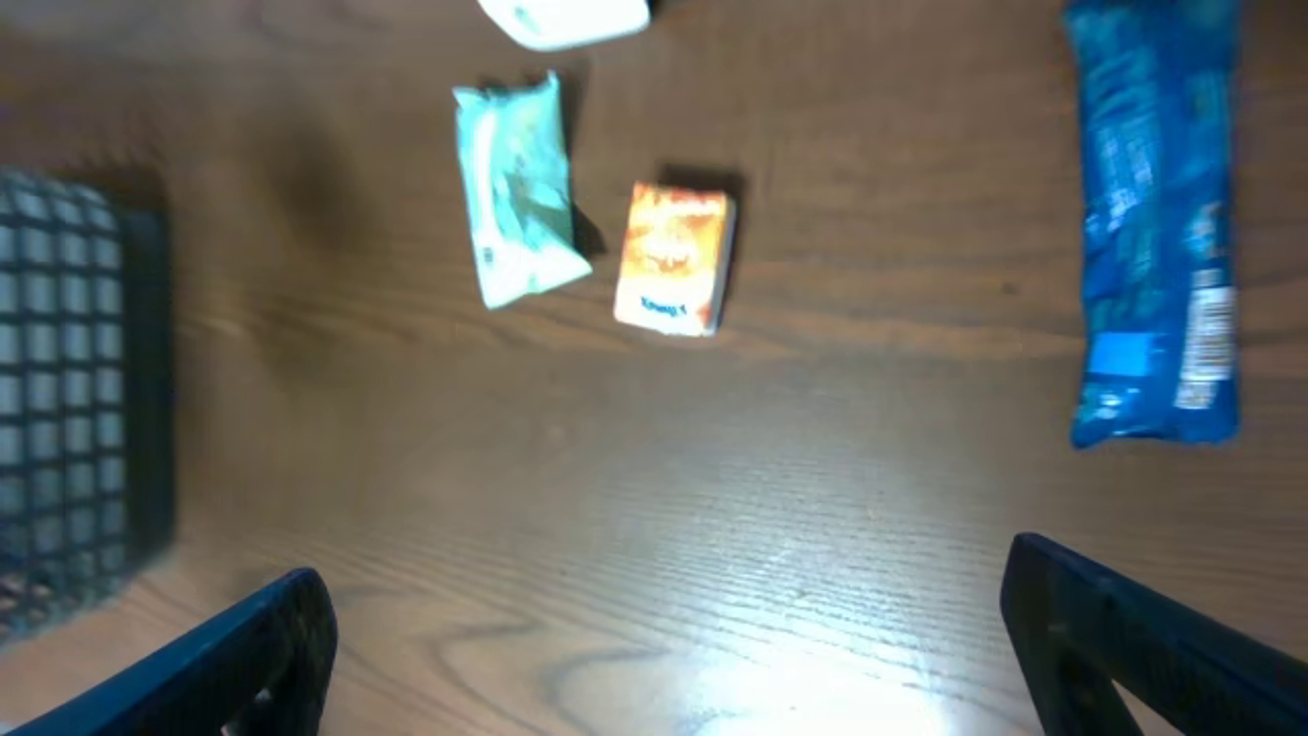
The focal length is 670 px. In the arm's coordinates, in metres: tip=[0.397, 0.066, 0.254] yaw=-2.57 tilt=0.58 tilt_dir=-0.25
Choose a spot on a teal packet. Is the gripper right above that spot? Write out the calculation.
Teal packet: pixel (528, 258)
Spot straight below the gripper: (863, 427)
Error right in the picture ≈ -0.183 m
Error up in the picture ≈ 0.092 m
Picture right, in the arm's axes = (cos(yaw), sin(yaw)) = (cos(-2.57), sin(-2.57)) = (-0.841, -0.541)
Picture up, in the arm's axes = (-sin(yaw), cos(yaw)) = (0.541, -0.841)
Move = error right × picture right + error up × picture up = -0.183 × (-0.841, -0.541) + 0.092 × (0.541, -0.841) = (0.204, 0.022) m
Target = tip + move = (0.397, 0.066) + (0.204, 0.022) = (0.601, 0.088) m
Length of the move = √(0.204² + 0.022²) = 0.205 m
Lined up (within 0.02 m)? 0.205 ≥ 0.02, so no
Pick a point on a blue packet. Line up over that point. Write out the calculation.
Blue packet: pixel (1155, 48)
Spot straight below the gripper: (863, 427)
Error right in the picture ≈ 0.112 m
Error up in the picture ≈ 0.156 m
Picture right, in the arm's axes = (cos(yaw), sin(yaw)) = (cos(-2.57), sin(-2.57)) = (-0.841, -0.541)
Picture up, in the arm's axes = (-sin(yaw), cos(yaw)) = (0.541, -0.841)
Move = error right × picture right + error up × picture up = 0.112 × (-0.841, -0.541) + 0.156 × (0.541, -0.841) = (-0.010, -0.192) m
Target = tip + move = (0.397, 0.066) + (-0.010, -0.192) = (0.387, -0.126) m
Length of the move = √((-0.010)² + (-0.192)²) = 0.192 m
Lined up to begin with (within 0.02 m)? 0.192 ≥ 0.02, so no
